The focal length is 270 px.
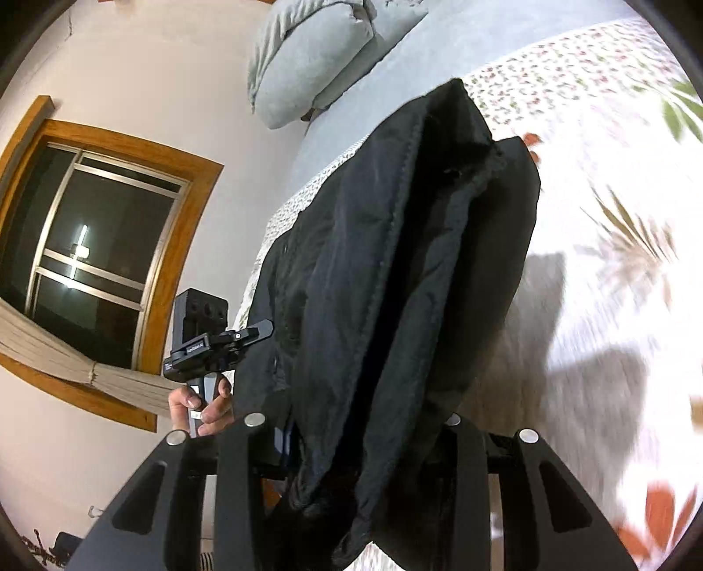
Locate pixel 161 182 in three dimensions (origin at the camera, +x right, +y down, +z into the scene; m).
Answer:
(-1.164, -0.720, 1.246)

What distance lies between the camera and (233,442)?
66mm

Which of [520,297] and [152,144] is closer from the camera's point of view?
[520,297]

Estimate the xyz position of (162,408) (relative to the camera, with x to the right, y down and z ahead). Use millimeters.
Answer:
(-1003, 581, 1096)

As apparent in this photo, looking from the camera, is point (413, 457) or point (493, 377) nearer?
point (413, 457)

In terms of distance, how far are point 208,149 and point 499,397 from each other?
72.57 inches

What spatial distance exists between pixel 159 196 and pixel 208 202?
1.124ft

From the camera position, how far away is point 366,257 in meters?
0.065

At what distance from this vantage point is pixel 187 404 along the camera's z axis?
0.270 metres

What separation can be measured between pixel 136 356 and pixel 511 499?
69.42 inches

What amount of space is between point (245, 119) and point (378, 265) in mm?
1981

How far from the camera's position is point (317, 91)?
79.7 centimetres

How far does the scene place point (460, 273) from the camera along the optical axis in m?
0.069

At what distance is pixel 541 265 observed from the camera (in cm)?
17.9

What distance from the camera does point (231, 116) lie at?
1.380 metres

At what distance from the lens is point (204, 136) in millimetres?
1306

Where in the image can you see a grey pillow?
[308, 57]

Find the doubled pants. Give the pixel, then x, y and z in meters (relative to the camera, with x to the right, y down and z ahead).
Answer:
(396,281), at (0.011, -0.004, 0.068)
